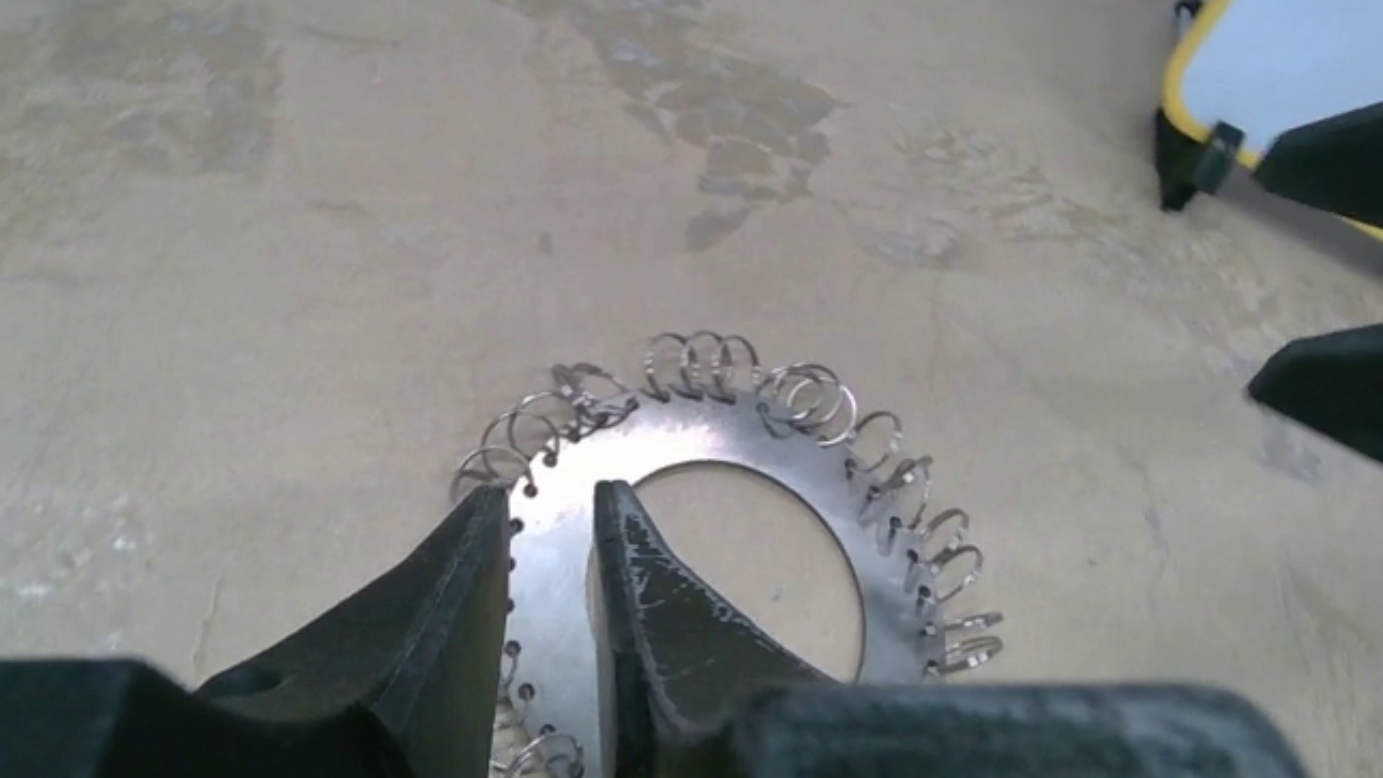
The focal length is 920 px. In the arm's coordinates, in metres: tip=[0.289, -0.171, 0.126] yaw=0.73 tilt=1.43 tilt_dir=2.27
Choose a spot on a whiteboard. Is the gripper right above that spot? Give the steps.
Whiteboard: at (1347, 18)
Going straight down, the gripper lands at: (465, 681)
Error right in the picture ~ 0.334 m
Error up in the picture ~ 0.266 m
Picture right, in the arm's axes = (cos(yaw), sin(yaw)) = (cos(0.73), sin(0.73)) = (0.745, 0.667)
Picture up, in the arm's axes = (-sin(yaw), cos(yaw)) = (-0.667, 0.745)
Move = error right * picture right + error up * picture up = 0.334 * (0.745, 0.667) + 0.266 * (-0.667, 0.745) = (0.071, 0.421) m
Target = tip + move = (0.289, -0.171) + (0.071, 0.421) = (0.360, 0.250) m
Length of the move = sqrt(0.071**2 + 0.421**2) = 0.427 m
Lined up (within 0.02 m)? 0.427 >= 0.02, so no
